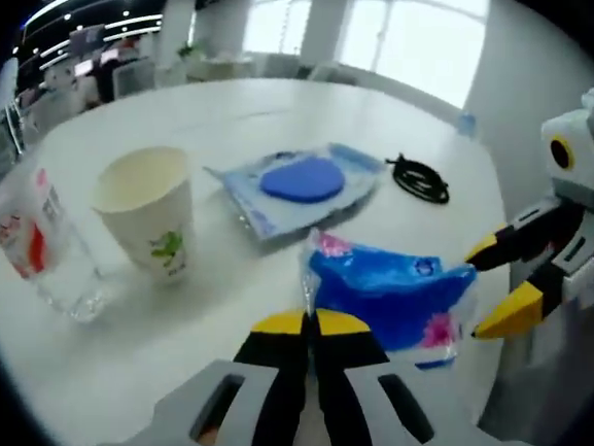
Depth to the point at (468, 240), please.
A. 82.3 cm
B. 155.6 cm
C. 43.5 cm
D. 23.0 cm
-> D
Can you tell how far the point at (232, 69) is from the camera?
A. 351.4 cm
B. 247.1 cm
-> B
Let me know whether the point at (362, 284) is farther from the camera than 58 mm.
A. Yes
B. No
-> A
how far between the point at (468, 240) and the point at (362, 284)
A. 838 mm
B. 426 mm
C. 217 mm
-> C
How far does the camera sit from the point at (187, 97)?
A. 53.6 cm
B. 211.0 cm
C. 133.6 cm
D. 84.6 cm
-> A
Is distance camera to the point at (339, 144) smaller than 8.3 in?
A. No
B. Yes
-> A
